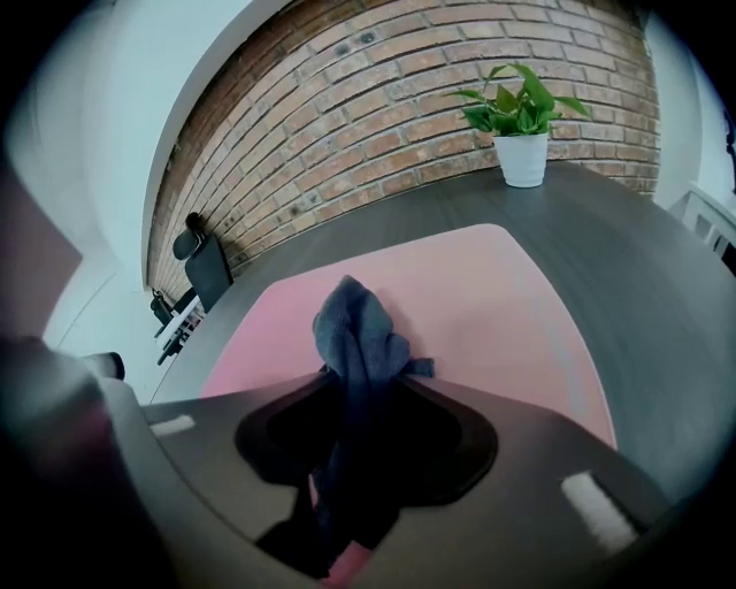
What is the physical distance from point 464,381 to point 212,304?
3.930ft

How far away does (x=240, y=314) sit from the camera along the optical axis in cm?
33.3

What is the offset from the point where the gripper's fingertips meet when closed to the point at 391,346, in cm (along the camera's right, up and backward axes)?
(2.2, 1.5, -0.4)

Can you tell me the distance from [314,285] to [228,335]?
0.723 ft

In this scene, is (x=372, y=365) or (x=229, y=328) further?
(x=229, y=328)

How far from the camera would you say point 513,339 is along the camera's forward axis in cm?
9.8

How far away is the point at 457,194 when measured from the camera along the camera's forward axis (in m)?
0.311

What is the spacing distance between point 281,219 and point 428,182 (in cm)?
54.2

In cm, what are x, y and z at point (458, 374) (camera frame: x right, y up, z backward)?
(6.0, -5.7, -10.1)

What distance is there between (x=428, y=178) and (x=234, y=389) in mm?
614

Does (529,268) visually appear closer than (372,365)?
No

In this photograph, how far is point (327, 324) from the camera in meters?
0.114

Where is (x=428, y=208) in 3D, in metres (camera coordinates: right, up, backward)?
(0.118, 0.156, -0.313)

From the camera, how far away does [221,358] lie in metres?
0.237

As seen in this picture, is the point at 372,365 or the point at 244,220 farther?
the point at 244,220

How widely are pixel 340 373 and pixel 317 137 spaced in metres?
0.586

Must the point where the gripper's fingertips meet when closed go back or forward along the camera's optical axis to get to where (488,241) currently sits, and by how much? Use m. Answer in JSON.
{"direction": "forward", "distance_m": 0.072}

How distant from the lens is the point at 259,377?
6.73 inches

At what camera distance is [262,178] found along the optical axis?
0.507 meters

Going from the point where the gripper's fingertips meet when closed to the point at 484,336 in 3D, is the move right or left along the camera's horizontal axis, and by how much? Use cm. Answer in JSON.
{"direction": "right", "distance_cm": 9.2}

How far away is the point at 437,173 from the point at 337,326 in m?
0.504

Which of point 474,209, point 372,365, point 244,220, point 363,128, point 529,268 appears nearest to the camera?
point 372,365

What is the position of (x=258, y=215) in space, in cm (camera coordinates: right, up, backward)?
(-45.3, 30.0, -61.9)

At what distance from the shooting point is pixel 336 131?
382 millimetres

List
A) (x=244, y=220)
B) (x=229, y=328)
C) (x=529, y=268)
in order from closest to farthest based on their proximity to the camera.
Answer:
(x=529, y=268) → (x=229, y=328) → (x=244, y=220)

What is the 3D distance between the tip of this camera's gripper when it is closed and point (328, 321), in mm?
37

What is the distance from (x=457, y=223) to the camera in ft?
0.769
